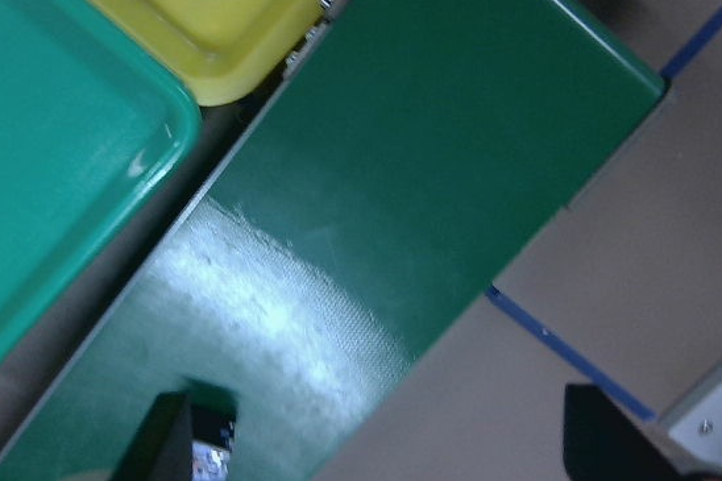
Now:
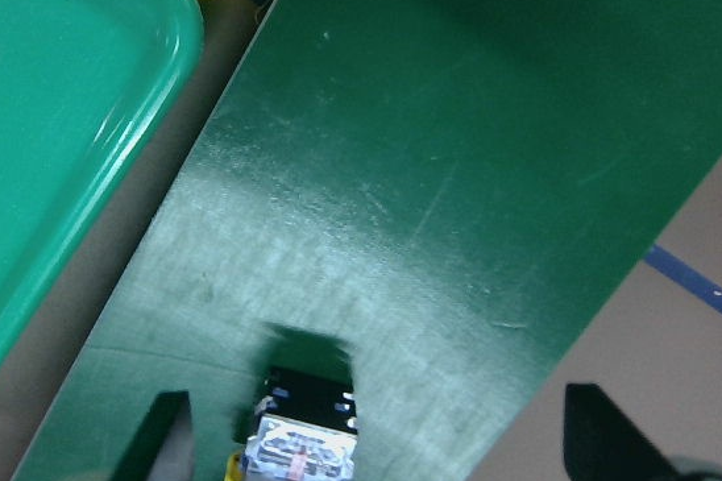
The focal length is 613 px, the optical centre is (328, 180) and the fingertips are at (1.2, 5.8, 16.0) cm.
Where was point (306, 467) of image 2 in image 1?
[197, 471]
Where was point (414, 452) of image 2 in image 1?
[272, 465]
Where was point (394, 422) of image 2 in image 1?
[262, 444]
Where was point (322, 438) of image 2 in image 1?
[208, 451]
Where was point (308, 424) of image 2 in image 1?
[202, 442]
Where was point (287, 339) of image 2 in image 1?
[194, 386]
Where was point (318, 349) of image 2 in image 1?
[218, 391]
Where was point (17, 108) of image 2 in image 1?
[58, 158]
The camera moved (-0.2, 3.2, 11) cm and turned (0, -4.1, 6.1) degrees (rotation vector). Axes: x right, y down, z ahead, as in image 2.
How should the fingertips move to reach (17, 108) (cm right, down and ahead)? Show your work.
Match in image 1: (58, 158)
Lens distortion: small
Corrected for the turn = (58, 158) rotated by (0, 4.1, -6.1) degrees = (108, 184)
Parallax in x = 108 − 17 = 91 px
Pixels from centre = 108 − 328 = -220 px
Depth = (focal length × move right − pixels from centre × move ahead) / parallax = (613 × (-0.2) − (-220) × 11) / 91 = (-122.6 − (-2420)) / 91 = 2297.4 / 91 = 25.2 cm
Right of the camera = (x − centre x) × depth / focal length = (17 − 328) × 25.2 / 613 = -12.8 cm
Down from the camera = (y − centre y) × depth / focal length = (108 − 180) × 25.2 / 613 = -3.0 cm
From the fingertips = (right, down, depth) − fingertips = (-12.8, -3.0, 25.2) − (1.2, 5.8, 16.0) = (-14.0, -8.8, 9.2) cm
Between the fingers? no
